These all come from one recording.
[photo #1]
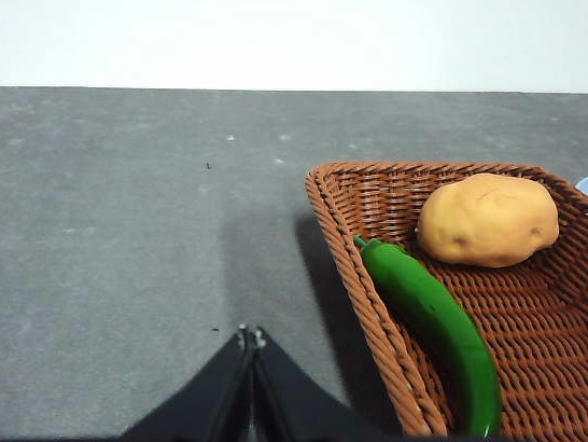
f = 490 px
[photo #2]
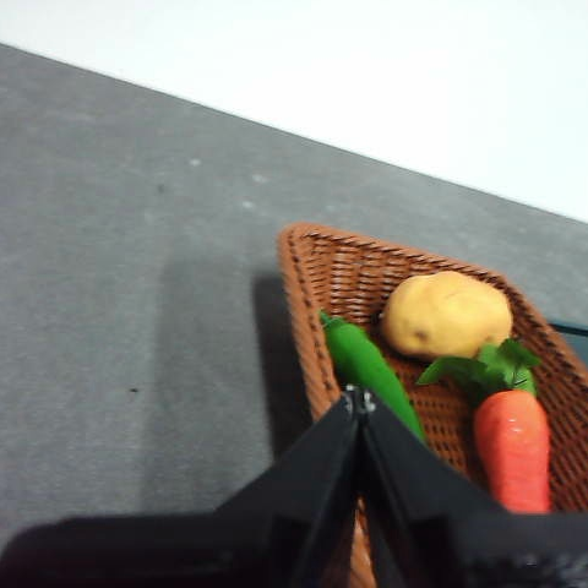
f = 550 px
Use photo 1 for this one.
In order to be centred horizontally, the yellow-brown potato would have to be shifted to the left.
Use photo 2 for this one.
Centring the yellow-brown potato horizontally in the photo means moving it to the left.
